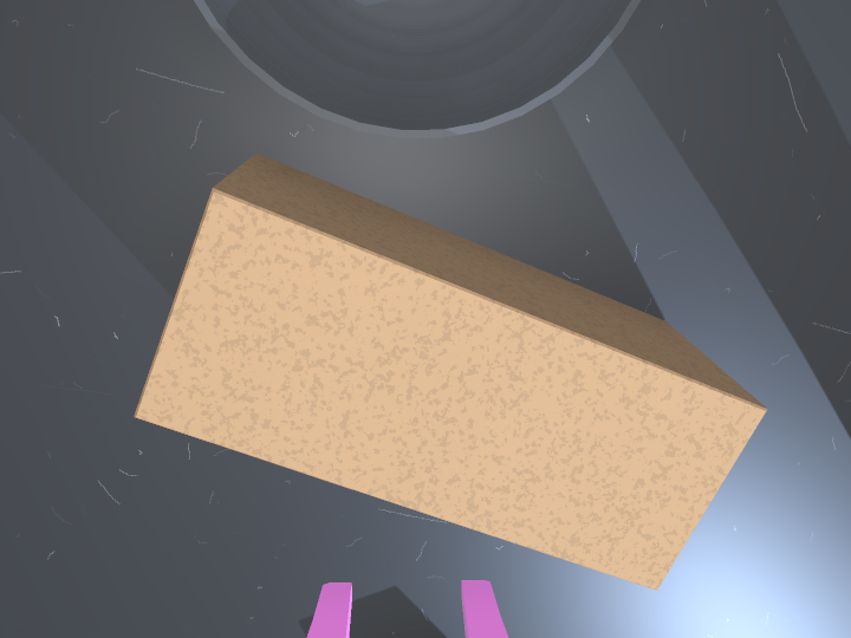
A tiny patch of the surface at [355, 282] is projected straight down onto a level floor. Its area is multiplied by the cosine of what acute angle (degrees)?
0
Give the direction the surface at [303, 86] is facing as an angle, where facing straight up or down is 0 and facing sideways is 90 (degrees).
62
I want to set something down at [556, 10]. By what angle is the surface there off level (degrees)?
44
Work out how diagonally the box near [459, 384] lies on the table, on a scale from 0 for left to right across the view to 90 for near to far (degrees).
23
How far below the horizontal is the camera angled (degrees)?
71
